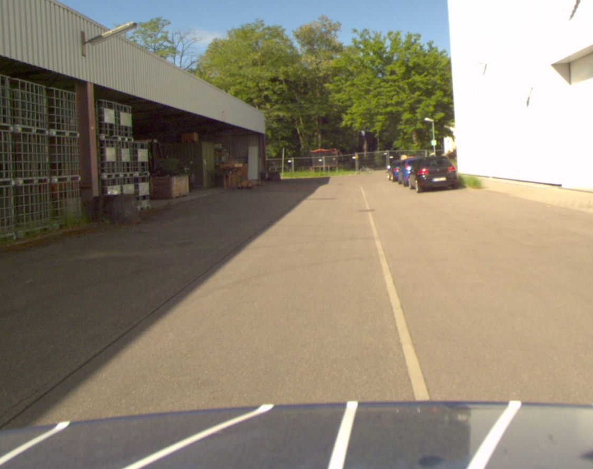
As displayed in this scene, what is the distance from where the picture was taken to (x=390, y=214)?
571 inches

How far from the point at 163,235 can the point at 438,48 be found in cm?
4468

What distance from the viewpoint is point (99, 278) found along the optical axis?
25.7 feet

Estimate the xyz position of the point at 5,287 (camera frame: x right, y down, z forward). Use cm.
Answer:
(-410, 70, 767)

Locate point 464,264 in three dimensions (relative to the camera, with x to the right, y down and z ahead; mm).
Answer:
(2597, 449, 7206)

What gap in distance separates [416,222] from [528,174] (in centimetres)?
960

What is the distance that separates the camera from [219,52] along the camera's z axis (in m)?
48.8

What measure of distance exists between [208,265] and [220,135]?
3325 centimetres

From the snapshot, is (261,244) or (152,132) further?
(152,132)

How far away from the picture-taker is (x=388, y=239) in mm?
10131

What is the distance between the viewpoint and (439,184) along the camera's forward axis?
18.7m

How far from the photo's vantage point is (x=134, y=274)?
7.94 meters

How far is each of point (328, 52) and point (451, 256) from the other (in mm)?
51771

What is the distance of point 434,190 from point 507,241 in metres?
12.8

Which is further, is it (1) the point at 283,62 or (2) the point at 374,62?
(1) the point at 283,62

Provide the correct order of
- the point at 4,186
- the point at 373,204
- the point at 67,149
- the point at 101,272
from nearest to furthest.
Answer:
the point at 101,272 → the point at 4,186 → the point at 67,149 → the point at 373,204

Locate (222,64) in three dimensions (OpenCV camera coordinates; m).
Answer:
(-7.10, -17.04, 47.39)

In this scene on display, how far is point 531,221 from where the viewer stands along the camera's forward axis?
10.4 meters

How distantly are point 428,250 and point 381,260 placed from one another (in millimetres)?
1000

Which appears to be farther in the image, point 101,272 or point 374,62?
point 374,62

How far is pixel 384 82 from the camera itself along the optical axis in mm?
51105

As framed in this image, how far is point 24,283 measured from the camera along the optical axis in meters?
7.85

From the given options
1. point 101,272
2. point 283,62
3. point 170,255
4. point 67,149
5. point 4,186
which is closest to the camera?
point 101,272
